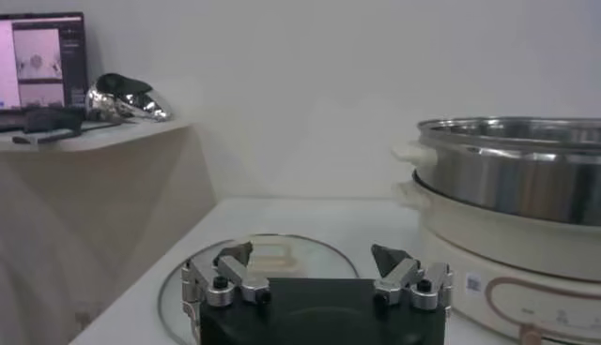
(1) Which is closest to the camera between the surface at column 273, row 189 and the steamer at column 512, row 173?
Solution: the steamer at column 512, row 173
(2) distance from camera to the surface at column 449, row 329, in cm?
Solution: around 35.8 centimeters
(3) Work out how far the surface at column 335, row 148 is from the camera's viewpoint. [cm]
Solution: around 76.4 centimeters
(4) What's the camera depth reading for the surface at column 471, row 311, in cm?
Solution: around 34.5 centimeters
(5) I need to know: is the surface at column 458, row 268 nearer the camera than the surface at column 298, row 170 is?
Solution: yes
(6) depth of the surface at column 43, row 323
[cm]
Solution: around 102.6 centimeters
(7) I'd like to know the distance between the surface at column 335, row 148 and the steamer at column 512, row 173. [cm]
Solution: around 49.6 centimeters
